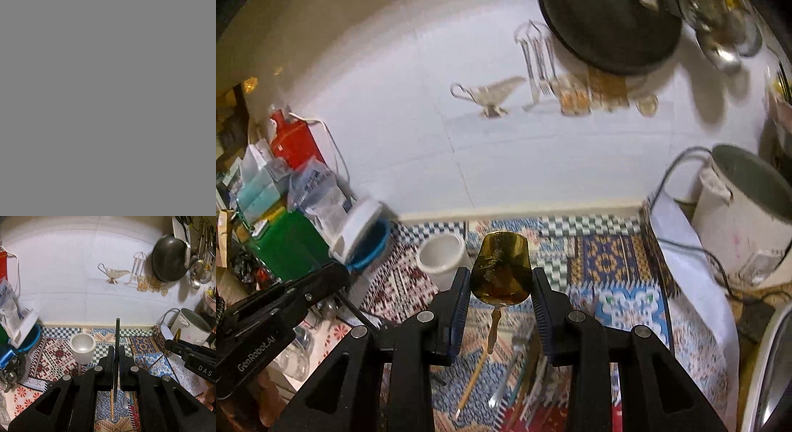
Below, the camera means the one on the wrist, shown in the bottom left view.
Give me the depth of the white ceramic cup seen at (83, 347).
0.379 metres
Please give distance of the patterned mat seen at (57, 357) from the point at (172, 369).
0.520 metres
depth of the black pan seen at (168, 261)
0.283 metres
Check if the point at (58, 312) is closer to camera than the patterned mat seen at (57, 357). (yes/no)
no
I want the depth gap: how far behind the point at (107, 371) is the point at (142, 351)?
0.386 metres
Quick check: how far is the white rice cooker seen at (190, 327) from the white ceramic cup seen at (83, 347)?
0.511 metres
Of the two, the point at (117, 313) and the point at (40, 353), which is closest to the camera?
the point at (40, 353)
